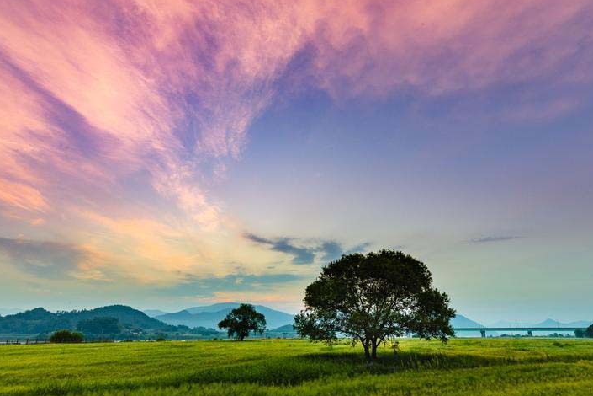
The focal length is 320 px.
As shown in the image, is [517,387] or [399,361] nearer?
[517,387]

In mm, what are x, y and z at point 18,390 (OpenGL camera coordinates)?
(-16993, -12123, -19131)

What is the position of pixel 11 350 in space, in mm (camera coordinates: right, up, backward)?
(-49595, -27559, -55392)

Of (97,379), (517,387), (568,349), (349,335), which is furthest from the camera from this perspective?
(568,349)

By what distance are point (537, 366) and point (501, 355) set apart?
11223 mm

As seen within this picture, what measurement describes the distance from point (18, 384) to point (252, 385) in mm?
16210

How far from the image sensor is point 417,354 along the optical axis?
37600 millimetres

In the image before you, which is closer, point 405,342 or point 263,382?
point 263,382

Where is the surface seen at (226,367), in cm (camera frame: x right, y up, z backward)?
(-632, -1603, -2823)

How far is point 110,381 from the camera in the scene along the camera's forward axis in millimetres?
22183

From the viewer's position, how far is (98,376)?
25166 mm

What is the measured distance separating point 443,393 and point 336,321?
1590 centimetres

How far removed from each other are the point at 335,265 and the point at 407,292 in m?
8.49

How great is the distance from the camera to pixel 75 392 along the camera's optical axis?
19.3 meters

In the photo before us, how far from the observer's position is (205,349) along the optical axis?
5363 cm

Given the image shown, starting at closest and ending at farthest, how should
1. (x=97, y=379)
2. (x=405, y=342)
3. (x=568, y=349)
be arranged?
(x=97, y=379)
(x=568, y=349)
(x=405, y=342)

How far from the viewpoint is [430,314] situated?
32.8m

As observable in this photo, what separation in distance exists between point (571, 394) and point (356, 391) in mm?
12464

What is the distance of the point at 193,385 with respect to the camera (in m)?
20.7

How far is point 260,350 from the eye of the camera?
4896 cm

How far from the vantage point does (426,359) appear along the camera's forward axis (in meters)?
33.5

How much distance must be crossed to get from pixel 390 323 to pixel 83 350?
51.5 meters

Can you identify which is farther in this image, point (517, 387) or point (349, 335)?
point (349, 335)
